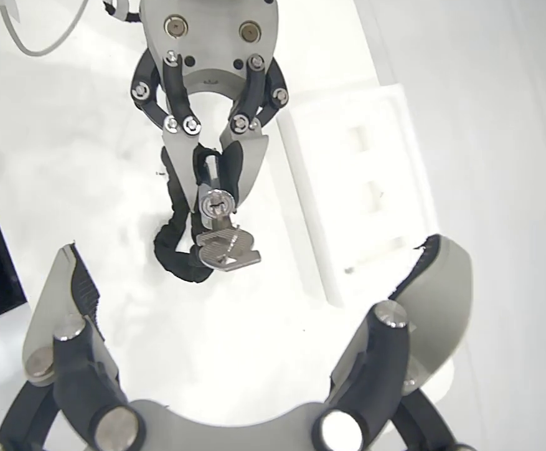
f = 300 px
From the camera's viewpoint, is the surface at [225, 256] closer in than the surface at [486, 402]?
yes
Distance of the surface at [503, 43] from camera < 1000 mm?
no
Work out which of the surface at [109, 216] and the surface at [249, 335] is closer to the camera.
The surface at [109, 216], I think.
